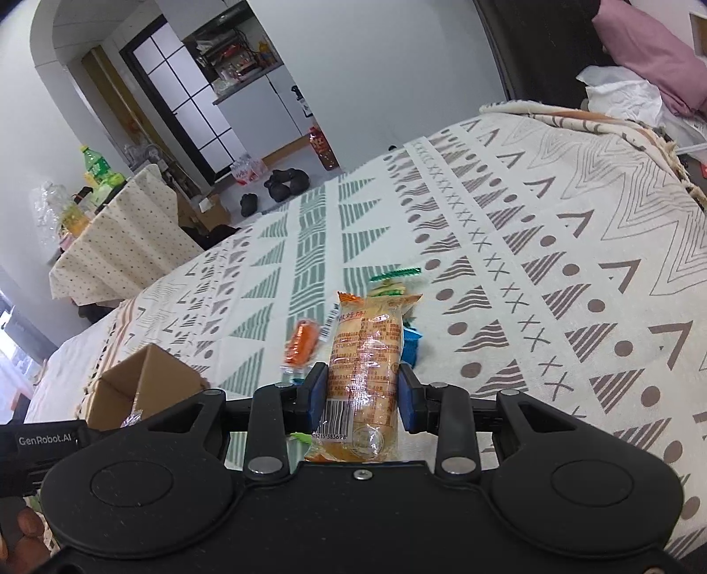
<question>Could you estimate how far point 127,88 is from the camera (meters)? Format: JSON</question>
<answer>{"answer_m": 2.222}</answer>
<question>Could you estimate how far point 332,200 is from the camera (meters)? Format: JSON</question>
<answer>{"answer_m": 0.568}</answer>
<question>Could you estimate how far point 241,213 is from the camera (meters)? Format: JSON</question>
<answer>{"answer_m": 2.005}</answer>
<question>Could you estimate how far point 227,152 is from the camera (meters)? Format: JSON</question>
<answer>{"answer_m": 2.984}</answer>
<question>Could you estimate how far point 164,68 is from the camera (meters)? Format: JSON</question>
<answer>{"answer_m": 2.243}</answer>
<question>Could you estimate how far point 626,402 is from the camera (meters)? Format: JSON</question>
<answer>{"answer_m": 0.163}</answer>
